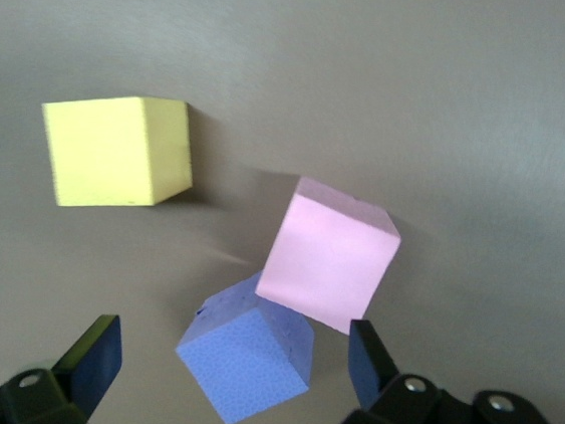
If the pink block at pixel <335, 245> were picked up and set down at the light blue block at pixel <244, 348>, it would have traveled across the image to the left.
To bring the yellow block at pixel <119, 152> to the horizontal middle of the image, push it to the right.
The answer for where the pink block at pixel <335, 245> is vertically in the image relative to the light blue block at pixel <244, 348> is up.
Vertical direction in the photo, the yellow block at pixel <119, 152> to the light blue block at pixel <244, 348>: down.
